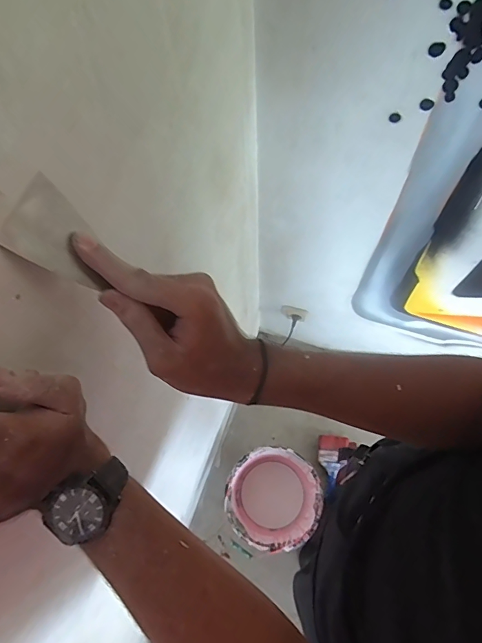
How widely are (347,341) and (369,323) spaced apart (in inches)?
6.69

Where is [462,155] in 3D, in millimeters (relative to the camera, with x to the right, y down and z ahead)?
(319, -238, 601)

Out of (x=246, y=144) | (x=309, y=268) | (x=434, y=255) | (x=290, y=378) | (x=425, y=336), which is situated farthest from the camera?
(x=425, y=336)

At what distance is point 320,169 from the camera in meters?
0.712

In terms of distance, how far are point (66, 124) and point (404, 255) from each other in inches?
30.43

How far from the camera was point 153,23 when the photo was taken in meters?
0.307

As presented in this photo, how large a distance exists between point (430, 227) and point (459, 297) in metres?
0.275

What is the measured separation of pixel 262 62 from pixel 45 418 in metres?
0.515

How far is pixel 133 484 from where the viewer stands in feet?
1.066

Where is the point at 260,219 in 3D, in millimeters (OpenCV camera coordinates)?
(43, -223, 911)

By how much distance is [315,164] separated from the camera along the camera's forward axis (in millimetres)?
705

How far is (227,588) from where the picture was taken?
0.311 m

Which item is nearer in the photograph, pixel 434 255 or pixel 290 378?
pixel 290 378

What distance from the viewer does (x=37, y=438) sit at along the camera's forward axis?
255 millimetres

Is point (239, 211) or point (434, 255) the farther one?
point (434, 255)

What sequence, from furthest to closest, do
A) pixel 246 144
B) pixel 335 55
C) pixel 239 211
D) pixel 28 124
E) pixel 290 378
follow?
pixel 239 211, pixel 246 144, pixel 335 55, pixel 290 378, pixel 28 124

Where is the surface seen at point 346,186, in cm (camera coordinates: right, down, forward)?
(18.5, -23.7, 73.3)

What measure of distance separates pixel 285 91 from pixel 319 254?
457mm

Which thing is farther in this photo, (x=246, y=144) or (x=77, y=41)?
(x=246, y=144)

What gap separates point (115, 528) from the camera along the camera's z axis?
0.966ft

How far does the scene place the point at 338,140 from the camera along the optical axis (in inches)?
24.92

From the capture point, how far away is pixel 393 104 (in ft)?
1.812

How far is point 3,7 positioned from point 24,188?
0.082 m
